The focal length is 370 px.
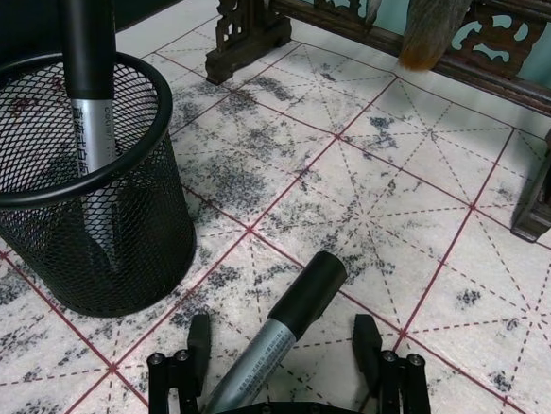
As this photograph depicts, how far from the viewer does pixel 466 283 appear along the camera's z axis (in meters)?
0.204

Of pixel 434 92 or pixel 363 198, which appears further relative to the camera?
pixel 434 92

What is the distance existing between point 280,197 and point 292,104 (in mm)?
96

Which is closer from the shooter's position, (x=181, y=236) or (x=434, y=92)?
(x=181, y=236)

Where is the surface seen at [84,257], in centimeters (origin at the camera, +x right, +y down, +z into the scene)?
(-7.6, 2.0, 14.5)

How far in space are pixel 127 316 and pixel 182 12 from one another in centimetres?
33.1

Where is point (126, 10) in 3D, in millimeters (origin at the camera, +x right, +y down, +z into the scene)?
(-159, -209, 391)

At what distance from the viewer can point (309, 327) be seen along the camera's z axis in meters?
0.187

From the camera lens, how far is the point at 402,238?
22.0 centimetres

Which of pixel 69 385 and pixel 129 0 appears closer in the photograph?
pixel 69 385

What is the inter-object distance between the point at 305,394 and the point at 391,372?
0.167ft

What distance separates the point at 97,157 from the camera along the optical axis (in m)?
0.157

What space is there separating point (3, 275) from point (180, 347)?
10.9cm

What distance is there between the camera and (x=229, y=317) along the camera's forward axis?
18.9 centimetres

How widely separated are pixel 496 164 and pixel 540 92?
0.058m

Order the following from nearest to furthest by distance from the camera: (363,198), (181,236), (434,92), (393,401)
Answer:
(393,401), (181,236), (363,198), (434,92)

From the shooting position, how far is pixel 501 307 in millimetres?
196

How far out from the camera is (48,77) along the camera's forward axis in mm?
178

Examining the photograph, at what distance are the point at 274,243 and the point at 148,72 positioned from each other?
0.369 ft

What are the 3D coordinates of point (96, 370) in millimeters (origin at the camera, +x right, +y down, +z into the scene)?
(-83, 76, 169)

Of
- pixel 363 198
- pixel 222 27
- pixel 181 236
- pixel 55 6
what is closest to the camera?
pixel 181 236

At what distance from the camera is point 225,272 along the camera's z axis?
204 millimetres

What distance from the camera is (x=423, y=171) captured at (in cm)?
25.5
